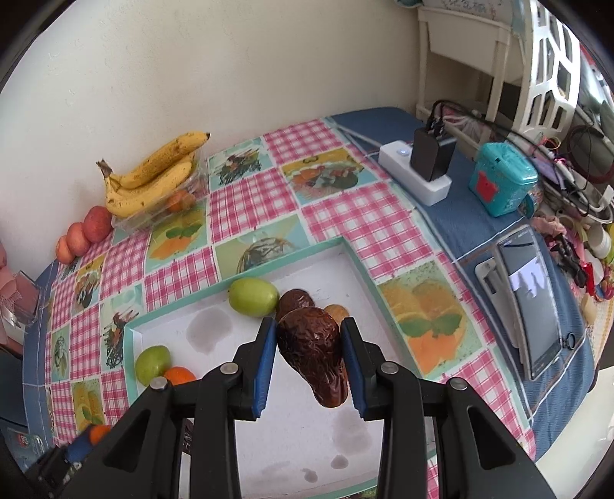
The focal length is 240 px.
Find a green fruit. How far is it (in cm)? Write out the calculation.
Location: (252, 297)
Opposite edges: (247, 315), (258, 278)
Apparent size = √((258 − 247)² + (315 − 278)²) = 39 px
Actual size ≈ 3.7 cm
Distance = focal length × actual size ÷ apparent size = 240 × 3.7 ÷ 39 = 22.8 cm
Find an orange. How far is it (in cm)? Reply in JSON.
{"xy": [177, 375], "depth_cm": 18.6}
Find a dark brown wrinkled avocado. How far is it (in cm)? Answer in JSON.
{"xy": [307, 333], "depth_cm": 10.6}
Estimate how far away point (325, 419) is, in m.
0.177
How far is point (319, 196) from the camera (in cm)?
29.8
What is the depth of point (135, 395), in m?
0.187
